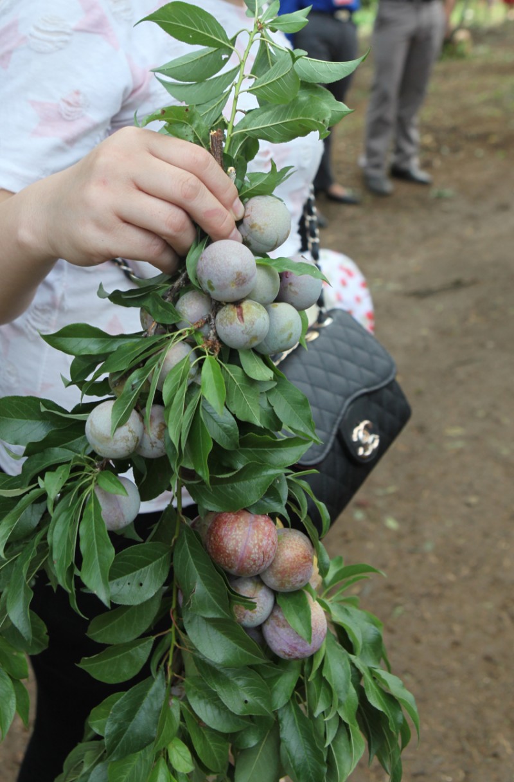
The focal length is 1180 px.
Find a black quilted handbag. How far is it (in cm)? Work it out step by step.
Pixel: (344, 400)
Opposite edges: (311, 201), (337, 515)
Apparent span = √((337 − 311)² + (515 − 201)²) = 315 px
Physical span ≈ 25.3 cm
Depth = focal length × physical span / apparent span = 1180 × 25.3 / 315 = 94.8 cm
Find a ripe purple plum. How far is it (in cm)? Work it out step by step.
Pixel: (241, 542)
Opposite edges: (206, 533), (275, 550)
Apparent span = √((275 − 206)² + (550 − 533)²) = 71 px
Physical span ≈ 4.2 cm
Depth = focal length × physical span / apparent span = 1180 × 4.2 / 71 = 69.8 cm
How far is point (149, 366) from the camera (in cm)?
65.7
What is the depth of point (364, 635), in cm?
80.4
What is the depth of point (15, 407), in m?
0.700
